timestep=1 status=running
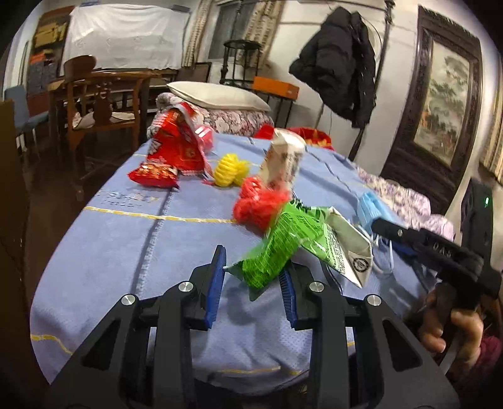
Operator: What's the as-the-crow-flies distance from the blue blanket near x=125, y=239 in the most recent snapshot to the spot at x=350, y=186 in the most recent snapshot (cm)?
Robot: 38.0
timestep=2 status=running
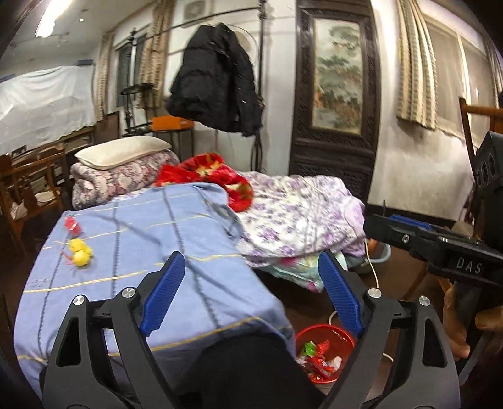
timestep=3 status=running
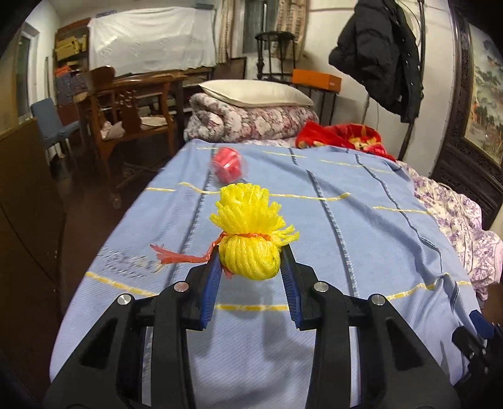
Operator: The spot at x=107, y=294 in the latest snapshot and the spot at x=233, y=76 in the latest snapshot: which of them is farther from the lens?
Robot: spot at x=233, y=76 in the latest snapshot
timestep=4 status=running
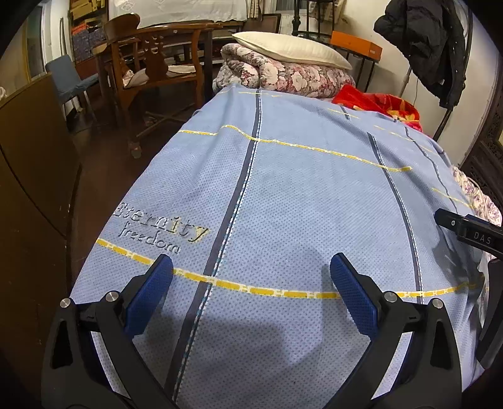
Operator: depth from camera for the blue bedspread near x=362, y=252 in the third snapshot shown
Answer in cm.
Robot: 18.3
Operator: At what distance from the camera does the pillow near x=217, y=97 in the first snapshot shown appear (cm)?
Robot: 99.8
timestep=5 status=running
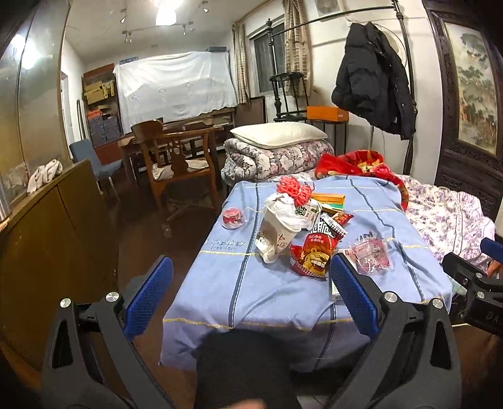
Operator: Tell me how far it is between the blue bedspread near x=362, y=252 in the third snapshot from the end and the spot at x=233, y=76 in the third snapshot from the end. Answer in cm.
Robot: 279.7
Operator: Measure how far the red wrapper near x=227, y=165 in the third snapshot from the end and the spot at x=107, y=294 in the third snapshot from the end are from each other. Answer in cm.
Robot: 20.9
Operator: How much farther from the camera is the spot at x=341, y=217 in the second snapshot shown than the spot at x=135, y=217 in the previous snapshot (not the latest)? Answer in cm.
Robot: 45.3
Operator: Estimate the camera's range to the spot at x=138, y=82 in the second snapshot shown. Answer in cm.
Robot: 160.8
